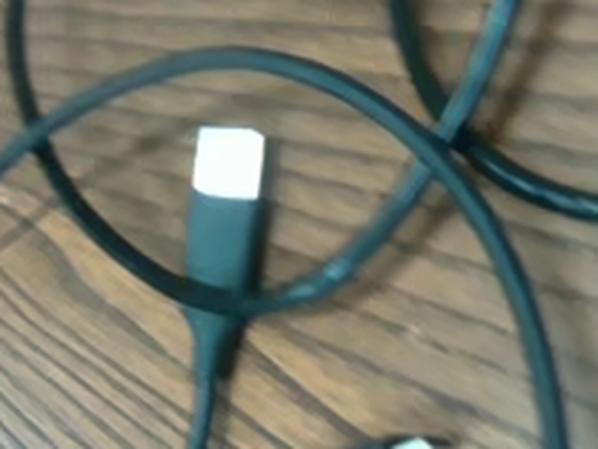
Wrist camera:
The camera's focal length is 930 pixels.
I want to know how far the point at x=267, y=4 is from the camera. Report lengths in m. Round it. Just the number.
0.20

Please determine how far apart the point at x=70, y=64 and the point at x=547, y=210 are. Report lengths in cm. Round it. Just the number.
14

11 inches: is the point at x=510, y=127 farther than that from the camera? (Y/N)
N

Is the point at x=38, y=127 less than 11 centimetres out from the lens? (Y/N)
N

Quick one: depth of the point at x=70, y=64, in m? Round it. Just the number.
0.25

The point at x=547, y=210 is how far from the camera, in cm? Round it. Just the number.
15

